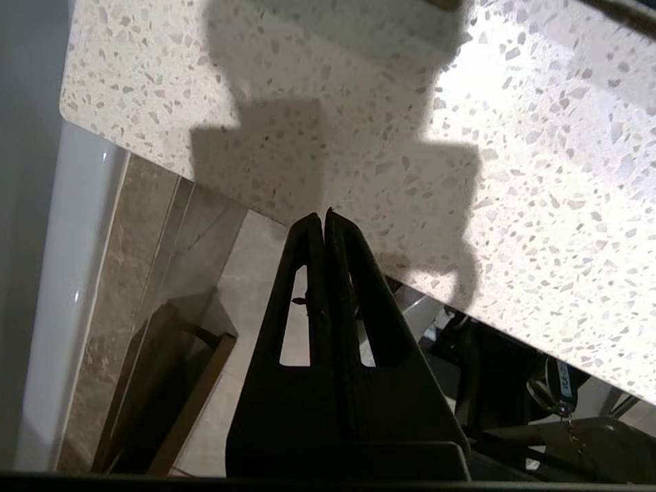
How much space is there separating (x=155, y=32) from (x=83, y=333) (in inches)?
22.13

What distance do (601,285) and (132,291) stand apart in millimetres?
514

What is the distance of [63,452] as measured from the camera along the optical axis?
77.6 centimetres

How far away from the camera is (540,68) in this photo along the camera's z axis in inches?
6.36

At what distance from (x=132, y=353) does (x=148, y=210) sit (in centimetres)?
27.7

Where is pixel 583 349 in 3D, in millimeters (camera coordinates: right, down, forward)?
(113, 46, 208)

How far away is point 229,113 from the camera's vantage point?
18.2 centimetres

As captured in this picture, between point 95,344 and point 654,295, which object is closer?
point 654,295

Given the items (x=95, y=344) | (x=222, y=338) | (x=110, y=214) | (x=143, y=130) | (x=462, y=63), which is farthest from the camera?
(x=222, y=338)

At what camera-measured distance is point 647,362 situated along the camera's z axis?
8.11 inches

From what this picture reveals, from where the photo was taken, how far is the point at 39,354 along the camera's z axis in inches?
25.12

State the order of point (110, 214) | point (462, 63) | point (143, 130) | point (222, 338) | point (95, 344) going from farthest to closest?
1. point (222, 338)
2. point (95, 344)
3. point (110, 214)
4. point (143, 130)
5. point (462, 63)

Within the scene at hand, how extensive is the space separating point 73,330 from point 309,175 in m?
0.564

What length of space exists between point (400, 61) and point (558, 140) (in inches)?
2.56

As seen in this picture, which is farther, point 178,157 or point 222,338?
point 222,338

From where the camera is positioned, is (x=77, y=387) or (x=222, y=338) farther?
(x=222, y=338)

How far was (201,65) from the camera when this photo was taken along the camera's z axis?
0.175 metres

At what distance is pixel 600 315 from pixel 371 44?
0.485ft

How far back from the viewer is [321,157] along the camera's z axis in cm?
18.5

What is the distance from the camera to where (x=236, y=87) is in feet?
0.581

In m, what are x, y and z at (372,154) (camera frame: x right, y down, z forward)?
(0.017, -0.037, 0.182)

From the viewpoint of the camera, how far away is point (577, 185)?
0.581 feet

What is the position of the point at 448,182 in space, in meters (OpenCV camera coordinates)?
(0.047, -0.025, 0.183)
